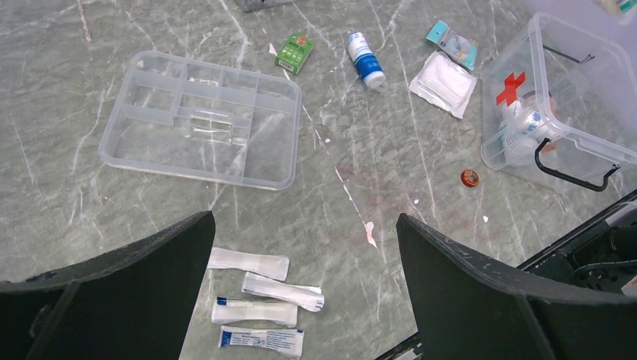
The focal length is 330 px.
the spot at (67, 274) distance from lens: 0.079 m.
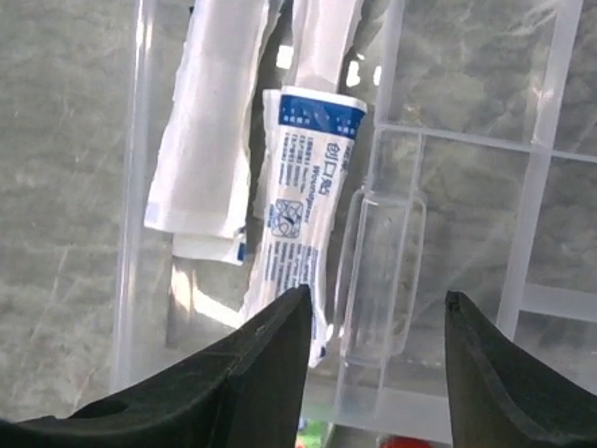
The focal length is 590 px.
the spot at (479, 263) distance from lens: 0.187 m.
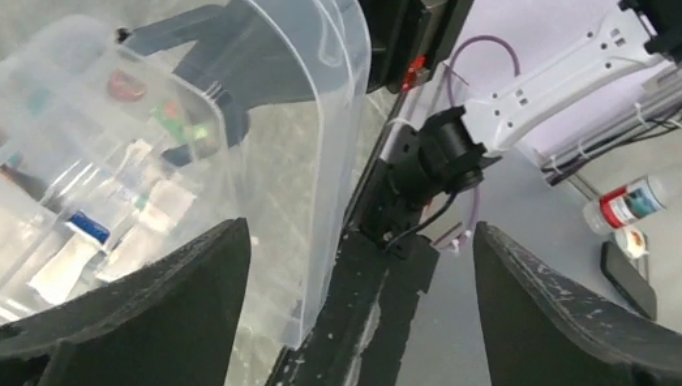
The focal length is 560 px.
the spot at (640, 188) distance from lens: 0.900 m.
